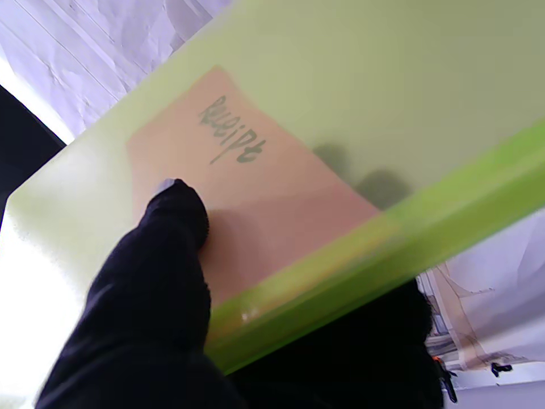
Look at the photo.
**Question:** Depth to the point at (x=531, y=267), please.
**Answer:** Approx. 63.8 cm

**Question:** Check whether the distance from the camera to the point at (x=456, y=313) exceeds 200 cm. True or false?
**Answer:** False

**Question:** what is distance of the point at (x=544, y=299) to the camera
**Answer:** Approx. 65.7 cm

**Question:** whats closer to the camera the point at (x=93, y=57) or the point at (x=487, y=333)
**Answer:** The point at (x=93, y=57)

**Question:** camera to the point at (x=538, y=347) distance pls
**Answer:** Approx. 69.7 cm

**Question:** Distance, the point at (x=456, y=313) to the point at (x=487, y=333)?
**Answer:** Approx. 9.4 cm

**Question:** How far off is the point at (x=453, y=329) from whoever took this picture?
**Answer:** Approx. 75.6 cm

